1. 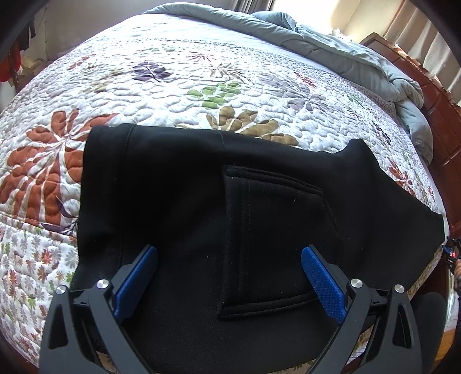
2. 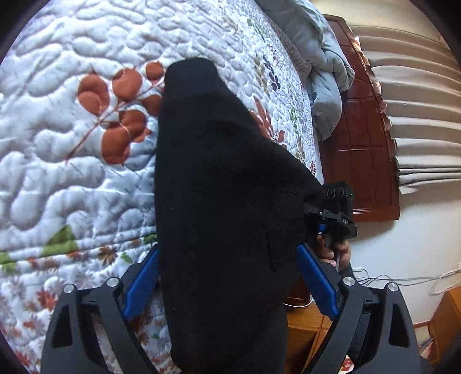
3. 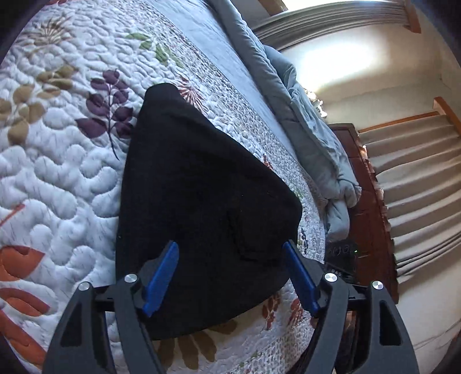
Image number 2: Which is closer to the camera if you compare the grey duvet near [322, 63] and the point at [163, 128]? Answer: the point at [163, 128]
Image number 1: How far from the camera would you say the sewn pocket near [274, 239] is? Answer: about 10.6 cm
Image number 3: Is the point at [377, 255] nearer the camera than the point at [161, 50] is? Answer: nope
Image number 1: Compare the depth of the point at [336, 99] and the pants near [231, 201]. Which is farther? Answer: the point at [336, 99]
